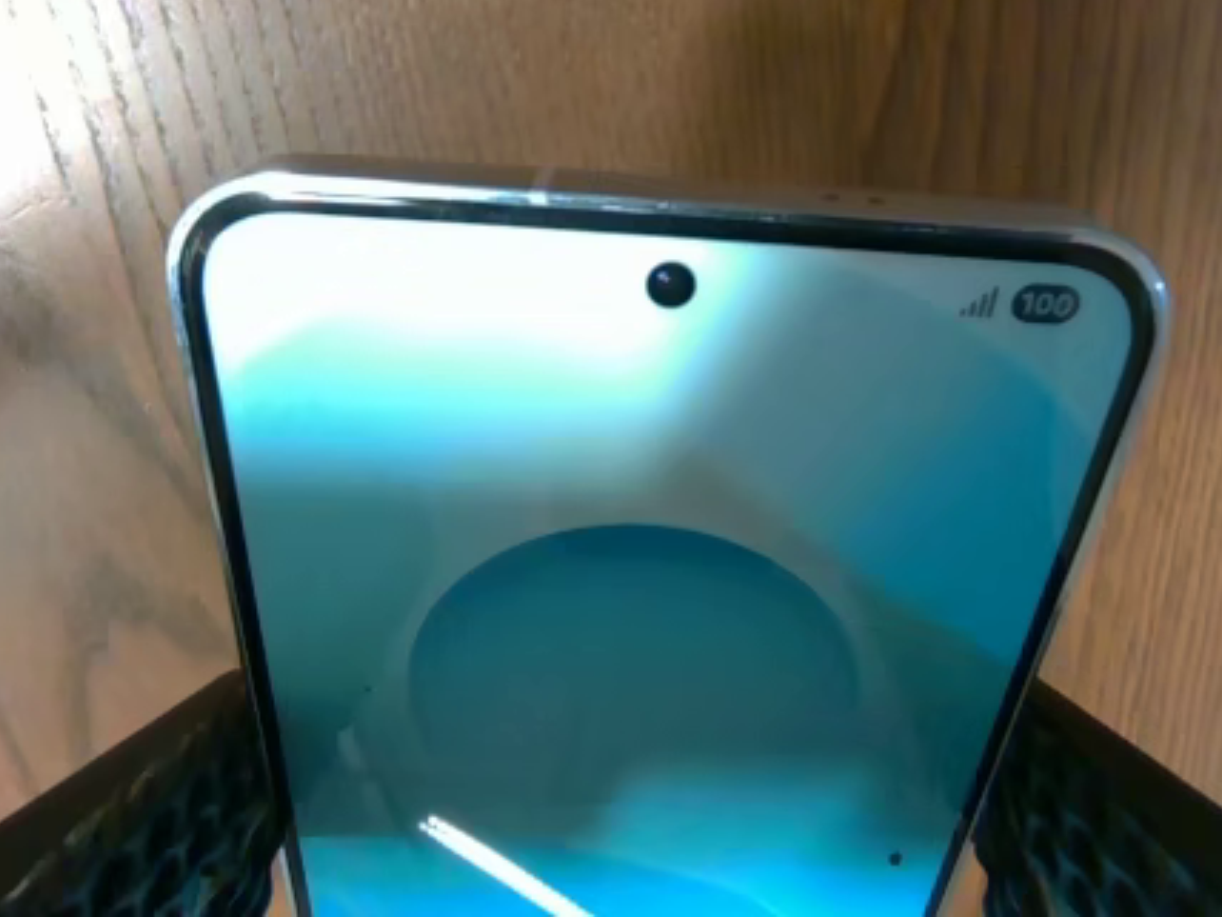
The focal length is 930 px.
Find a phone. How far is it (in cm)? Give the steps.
Position in the image: (663, 441)
Opposite edges: (224, 538), (1083, 538)
Size in the image = 1083 - 224 = 859 px
True size ≈ 7.0 cm
Depth = focal length * true size / size in the image = 930 * 7.0 / 859 = 7.6 cm
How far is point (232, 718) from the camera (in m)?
0.088
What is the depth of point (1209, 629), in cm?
32.5
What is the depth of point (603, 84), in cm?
21.0
